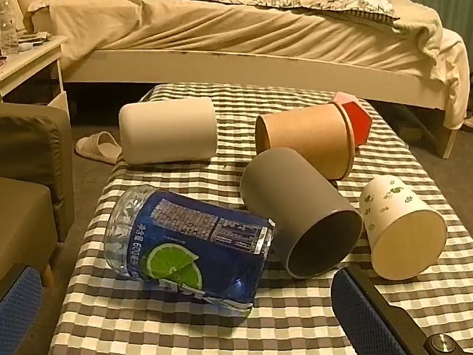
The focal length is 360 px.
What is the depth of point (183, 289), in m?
0.22
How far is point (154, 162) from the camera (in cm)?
39.9
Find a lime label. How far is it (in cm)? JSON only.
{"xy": [189, 251], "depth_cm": 21.6}
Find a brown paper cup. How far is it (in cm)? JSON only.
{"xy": [307, 135], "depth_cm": 32.8}
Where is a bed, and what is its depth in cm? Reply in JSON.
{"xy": [243, 26], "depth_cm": 125.1}
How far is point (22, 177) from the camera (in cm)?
74.0
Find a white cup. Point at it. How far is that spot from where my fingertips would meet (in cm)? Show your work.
Where the fingertips would meet: pixel (184, 259), depth ≈ 13.1 cm
White cup: pixel (170, 129), depth ≈ 36.7 cm
Forward = object depth − fingertip depth = 36.7 − 13.1 = 23.6 cm
Right of the fingertips ≈ -1.5 cm
Down from the fingertips ≈ -7.4 cm
Total distance = √(forward² + right² + down²) = √(23.6² + (-1.5)² + (-7.4)²) = 24.8 cm
